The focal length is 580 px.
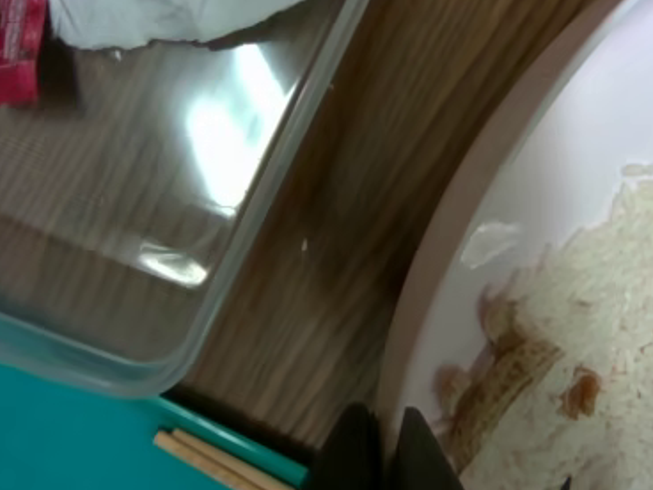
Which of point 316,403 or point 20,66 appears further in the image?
point 316,403

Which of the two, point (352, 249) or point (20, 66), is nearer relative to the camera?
point (20, 66)

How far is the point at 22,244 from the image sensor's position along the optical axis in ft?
0.89

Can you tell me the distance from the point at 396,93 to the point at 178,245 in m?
0.12

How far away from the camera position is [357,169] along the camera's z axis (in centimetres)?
27.2

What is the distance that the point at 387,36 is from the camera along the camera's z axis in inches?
10.46

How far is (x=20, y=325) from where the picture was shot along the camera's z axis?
10.82 inches

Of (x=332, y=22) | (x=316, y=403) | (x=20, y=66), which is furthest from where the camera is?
(x=316, y=403)

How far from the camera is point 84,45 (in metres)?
0.25

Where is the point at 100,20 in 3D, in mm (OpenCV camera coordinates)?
(-94, -94, 246)

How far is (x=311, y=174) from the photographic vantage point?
27.2cm

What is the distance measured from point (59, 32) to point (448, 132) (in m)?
0.17

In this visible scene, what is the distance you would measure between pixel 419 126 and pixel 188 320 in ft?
0.47

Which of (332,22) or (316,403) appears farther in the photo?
(316,403)

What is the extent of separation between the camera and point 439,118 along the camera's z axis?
0.888 ft

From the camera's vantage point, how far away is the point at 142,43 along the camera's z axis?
0.25m

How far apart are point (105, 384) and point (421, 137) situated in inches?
6.78

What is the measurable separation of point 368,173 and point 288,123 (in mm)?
44

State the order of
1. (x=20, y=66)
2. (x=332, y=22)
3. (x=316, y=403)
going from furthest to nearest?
(x=316, y=403)
(x=332, y=22)
(x=20, y=66)

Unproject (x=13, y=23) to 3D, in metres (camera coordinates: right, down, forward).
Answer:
(-0.120, -0.086, 0.231)

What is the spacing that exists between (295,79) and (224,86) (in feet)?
0.11

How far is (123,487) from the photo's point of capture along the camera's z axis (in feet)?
0.93

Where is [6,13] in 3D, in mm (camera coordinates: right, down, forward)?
(-124, -90, 232)
